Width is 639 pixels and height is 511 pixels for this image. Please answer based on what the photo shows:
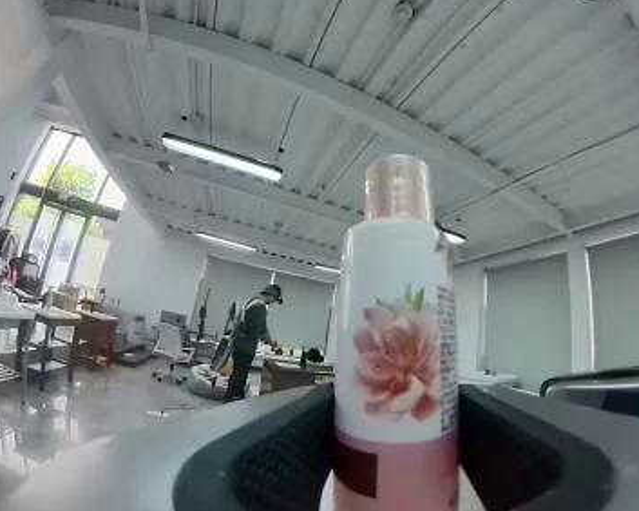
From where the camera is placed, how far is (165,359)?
230.91 inches

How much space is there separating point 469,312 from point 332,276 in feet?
10.691

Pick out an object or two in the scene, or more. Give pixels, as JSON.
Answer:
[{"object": "bottle", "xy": [399, 423]}]

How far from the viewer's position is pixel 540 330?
310.5 cm

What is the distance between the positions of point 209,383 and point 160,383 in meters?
0.922

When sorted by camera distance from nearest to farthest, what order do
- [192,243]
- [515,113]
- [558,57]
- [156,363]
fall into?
[558,57] < [515,113] < [156,363] < [192,243]

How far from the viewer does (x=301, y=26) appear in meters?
1.588

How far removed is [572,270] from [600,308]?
0.665m

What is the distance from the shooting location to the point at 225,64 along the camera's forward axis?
1765 millimetres

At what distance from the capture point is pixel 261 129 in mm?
2755

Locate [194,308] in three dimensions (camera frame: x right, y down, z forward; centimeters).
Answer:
(-281.9, 117.2, 613.2)

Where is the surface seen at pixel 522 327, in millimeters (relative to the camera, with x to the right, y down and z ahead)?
(3095, 1169, 3411)

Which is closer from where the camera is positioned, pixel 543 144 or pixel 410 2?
pixel 410 2

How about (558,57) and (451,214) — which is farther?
(451,214)

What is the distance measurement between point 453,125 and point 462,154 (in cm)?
30.9

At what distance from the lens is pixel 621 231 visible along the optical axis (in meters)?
2.137

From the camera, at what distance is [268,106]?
2403 mm

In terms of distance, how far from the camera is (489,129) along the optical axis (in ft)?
6.420
